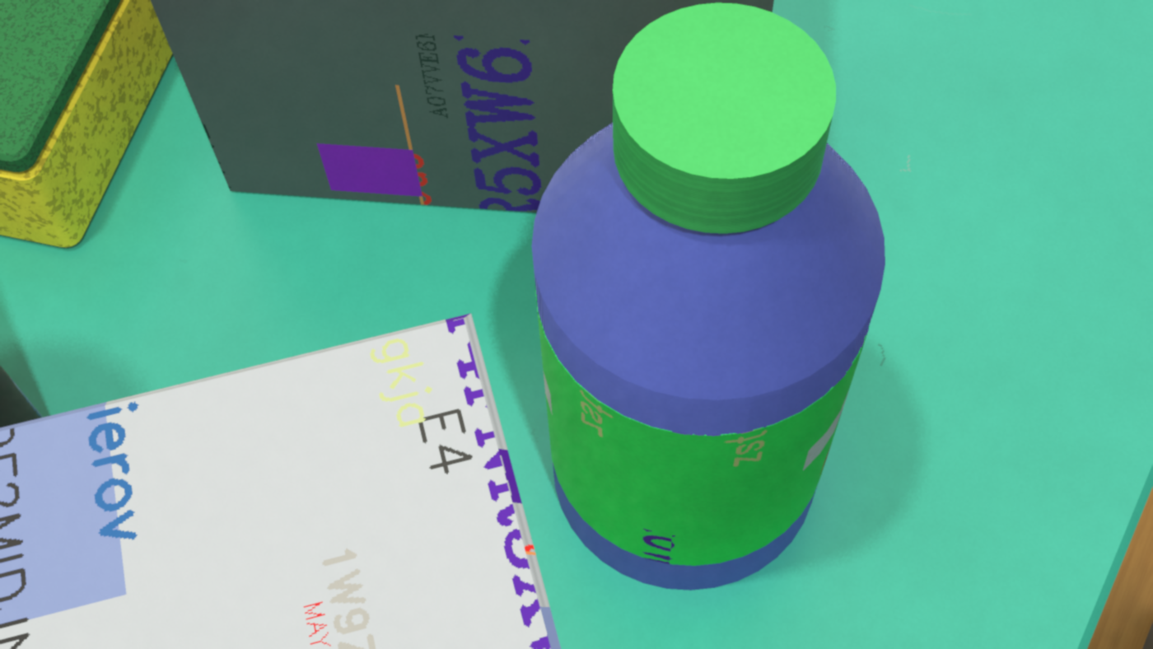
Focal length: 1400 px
Depth of the bottle @ column 703, row 299 from the viewer (cm)? -> 20.0
Depth of the spot at column 42, row 181 from the viewer (cm)? -> 30.6
Depth of the spot at column 1141, row 246 from the viewer (cm)? -> 32.2
Depth of the spot at column 855, row 394 from the viewer (cm)? -> 30.5
Depth of the spot at column 403, row 50 from the viewer (cm)? -> 28.3
Depth of the spot at column 707, row 505 from the viewer (cm)? -> 24.4
